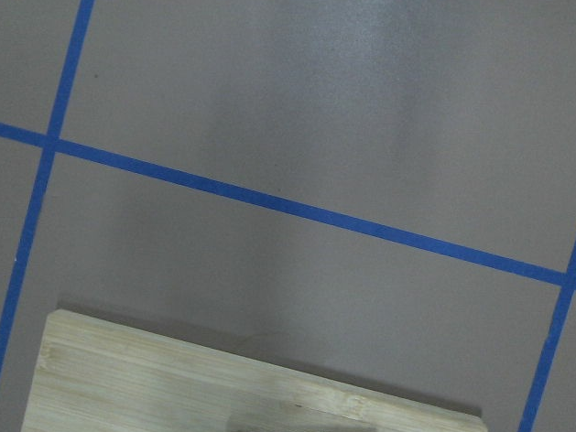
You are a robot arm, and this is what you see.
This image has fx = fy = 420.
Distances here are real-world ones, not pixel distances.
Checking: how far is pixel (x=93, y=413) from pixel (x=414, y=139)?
0.306 m
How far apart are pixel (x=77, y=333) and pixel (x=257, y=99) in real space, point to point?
0.214 m
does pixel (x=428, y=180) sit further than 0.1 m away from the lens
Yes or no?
yes
